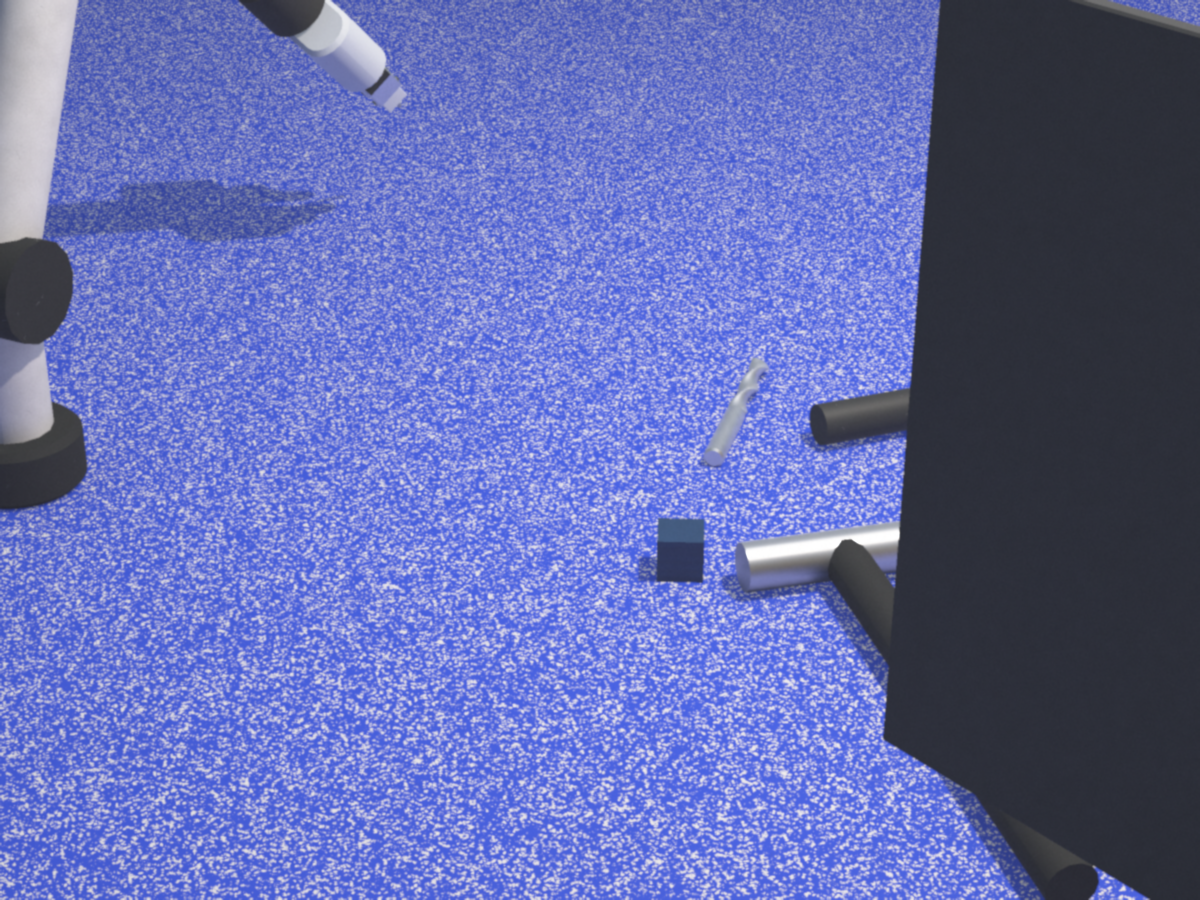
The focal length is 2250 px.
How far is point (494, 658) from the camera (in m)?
1.129
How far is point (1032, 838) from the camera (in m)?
0.968
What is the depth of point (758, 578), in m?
1.171
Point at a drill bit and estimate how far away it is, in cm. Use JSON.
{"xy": [734, 415], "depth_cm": 133.6}
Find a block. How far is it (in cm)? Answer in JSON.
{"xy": [680, 550], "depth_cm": 118.4}
